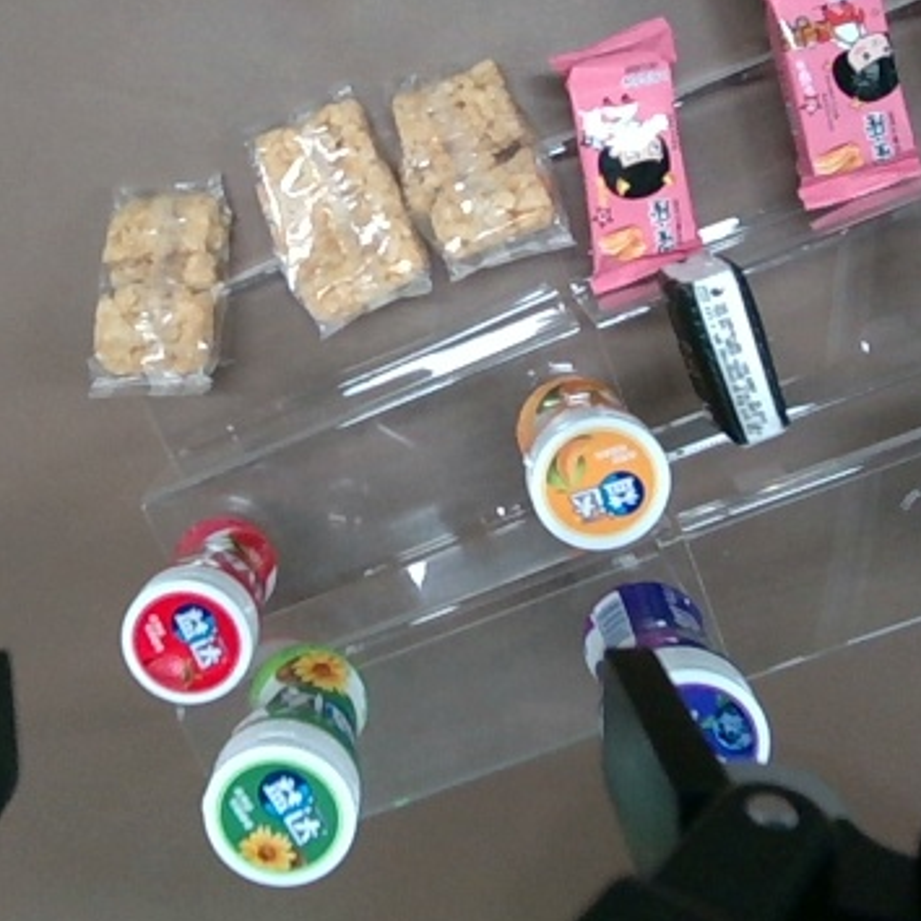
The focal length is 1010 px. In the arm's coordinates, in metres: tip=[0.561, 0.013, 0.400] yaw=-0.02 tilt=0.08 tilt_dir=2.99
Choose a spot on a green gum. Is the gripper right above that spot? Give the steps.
Green gum: pixel (284, 794)
Where the gripper would land: (427, 321)
Offset right in the picture ~ -0.042 m
Offset up in the picture ~ -0.138 m
Picture right, in the arm's axes = (cos(yaw), sin(yaw)) = (cos(-0.02), sin(-0.02)) = (1.000, -0.020)
Picture up, in the arm's axes = (-sin(yaw), cos(yaw)) = (0.020, 1.000)
Move = offset right * picture right + offset up * picture up = -0.042 * (1.000, -0.020) + (-0.138) * (0.020, 1.000) = (-0.045, -0.137) m
Target = tip + move = (0.561, 0.013) + (-0.045, -0.137) = (0.516, -0.124) m
Length of the move = sqrt((-0.045)**2 + (-0.137)**2) = 0.144 m
Lined up (within 0.02 m)? 0.144 >= 0.02, so no
